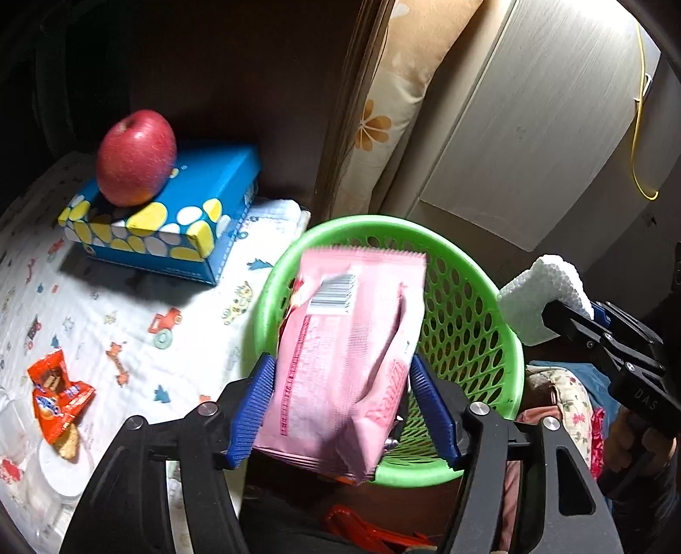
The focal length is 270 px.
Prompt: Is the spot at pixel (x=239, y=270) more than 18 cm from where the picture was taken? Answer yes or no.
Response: Yes

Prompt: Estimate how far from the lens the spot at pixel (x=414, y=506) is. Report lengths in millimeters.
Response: 582 mm or so.

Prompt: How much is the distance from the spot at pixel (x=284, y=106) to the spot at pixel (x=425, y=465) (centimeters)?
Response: 36.6 cm

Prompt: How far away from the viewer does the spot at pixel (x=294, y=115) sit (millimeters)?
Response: It's roughly 253 mm from the lens.

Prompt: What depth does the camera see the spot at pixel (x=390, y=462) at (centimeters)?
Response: It's about 16.4 cm away.

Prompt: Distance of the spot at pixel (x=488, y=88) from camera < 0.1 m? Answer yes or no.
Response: No

